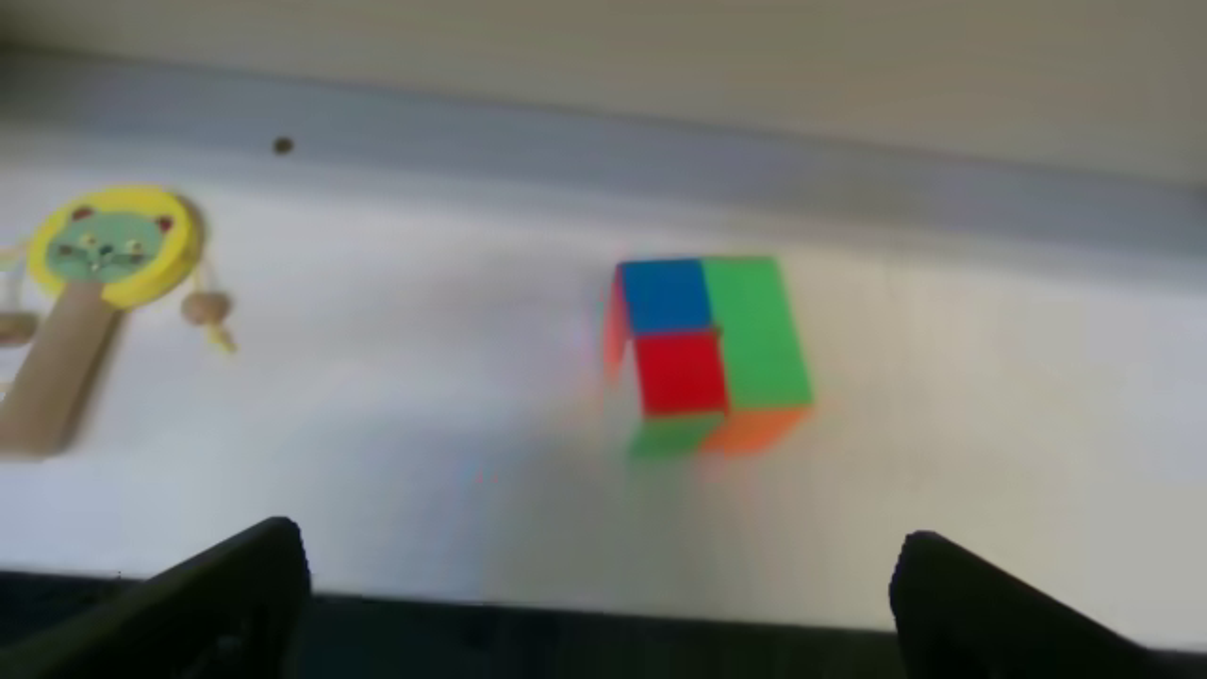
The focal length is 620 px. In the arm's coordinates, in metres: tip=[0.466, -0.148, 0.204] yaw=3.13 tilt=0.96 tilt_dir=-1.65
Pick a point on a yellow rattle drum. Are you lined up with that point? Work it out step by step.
Yellow rattle drum: pixel (85, 283)
Going straight down, the gripper lands at: (568, 604)
Error right in the picture: about -0.171 m
Error up in the picture: about 0.095 m
Picture right, in the arm's axes = (cos(yaw), sin(yaw)) = (cos(3.13), sin(3.13)) = (-1.000, 0.012)
Picture up, in the arm's axes = (-sin(yaw), cos(yaw)) = (-0.012, -1.000)
Move = error right * picture right + error up * picture up = -0.171 * (-1.000, 0.012) + 0.095 * (-0.012, -1.000) = (0.170, -0.097) m
New position = tip + move = (0.466, -0.148) + (0.170, -0.097) = (0.636, -0.245) m
Length of the move = sqrt(0.170^2 + (-0.097)^2) = 0.196 m
Lined up (within 0.02 m)? 0.196 >= 0.02, so no
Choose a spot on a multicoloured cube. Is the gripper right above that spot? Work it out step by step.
Multicoloured cube: pixel (708, 355)
Going straight down, the gripper lands at: (568, 604)
Error right in the picture: about 0.035 m
Error up in the picture: about 0.065 m
Picture right, in the arm's axes = (cos(yaw), sin(yaw)) = (cos(3.13), sin(3.13)) = (-1.000, 0.012)
Picture up, in the arm's axes = (-sin(yaw), cos(yaw)) = (-0.012, -1.000)
Move = error right * picture right + error up * picture up = 0.035 * (-1.000, 0.012) + 0.065 * (-0.012, -1.000) = (-0.036, -0.065) m
New position = tip + move = (0.466, -0.148) + (-0.036, -0.065) = (0.430, -0.213) m
Length of the move = sqrt((-0.036)^2 + (-0.065)^2) = 0.074 m
Lined up (within 0.02 m)? 0.074 >= 0.02, so no
